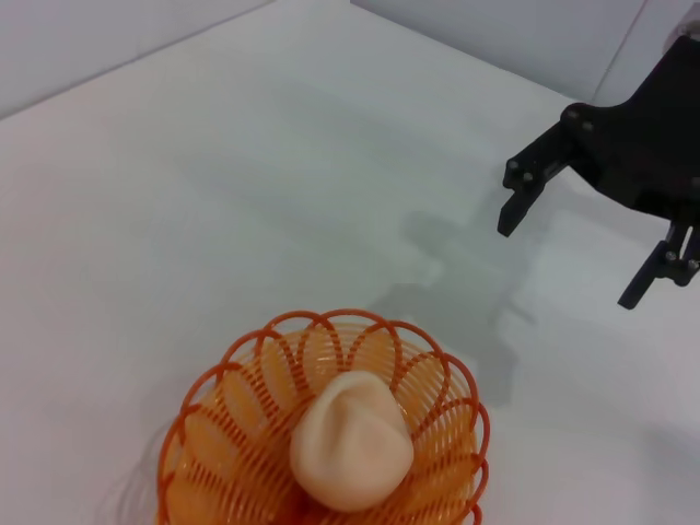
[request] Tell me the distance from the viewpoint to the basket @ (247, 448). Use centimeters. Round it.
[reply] 31 cm
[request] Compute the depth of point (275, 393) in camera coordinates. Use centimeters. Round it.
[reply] 32 cm
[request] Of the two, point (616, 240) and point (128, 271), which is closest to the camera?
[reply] point (128, 271)
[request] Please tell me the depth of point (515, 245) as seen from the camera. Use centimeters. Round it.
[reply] 54 cm
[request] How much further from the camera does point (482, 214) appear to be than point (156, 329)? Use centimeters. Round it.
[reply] 19 cm
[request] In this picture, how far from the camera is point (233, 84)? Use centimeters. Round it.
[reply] 61 cm
